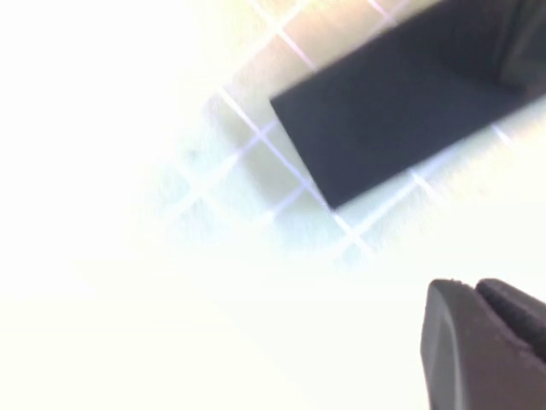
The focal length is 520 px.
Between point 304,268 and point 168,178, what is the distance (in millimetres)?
97

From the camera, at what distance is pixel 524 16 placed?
0.710 feet

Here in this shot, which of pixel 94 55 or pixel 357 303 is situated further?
pixel 94 55

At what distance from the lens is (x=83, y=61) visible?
12.42 inches

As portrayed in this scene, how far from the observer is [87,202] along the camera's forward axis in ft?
1.031

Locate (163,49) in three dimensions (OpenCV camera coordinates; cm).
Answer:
(-6.3, -9.9, 30.8)

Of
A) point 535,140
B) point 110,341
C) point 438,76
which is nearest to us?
point 438,76

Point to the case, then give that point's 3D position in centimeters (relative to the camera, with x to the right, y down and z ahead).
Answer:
(392, 112), at (6.0, -5.1, 25.4)

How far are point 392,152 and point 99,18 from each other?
0.637 ft

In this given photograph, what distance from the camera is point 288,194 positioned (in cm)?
29.7

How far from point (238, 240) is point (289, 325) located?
57 millimetres

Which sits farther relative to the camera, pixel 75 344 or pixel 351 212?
pixel 75 344

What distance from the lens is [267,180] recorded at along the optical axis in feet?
0.981

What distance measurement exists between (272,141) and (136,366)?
0.155 meters

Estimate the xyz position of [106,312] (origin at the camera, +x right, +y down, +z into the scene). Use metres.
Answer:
(-0.098, 0.057, 0.312)

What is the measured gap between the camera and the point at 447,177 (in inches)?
11.23

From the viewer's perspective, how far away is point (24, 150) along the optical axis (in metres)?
0.320

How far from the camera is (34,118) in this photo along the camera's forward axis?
1.048 ft
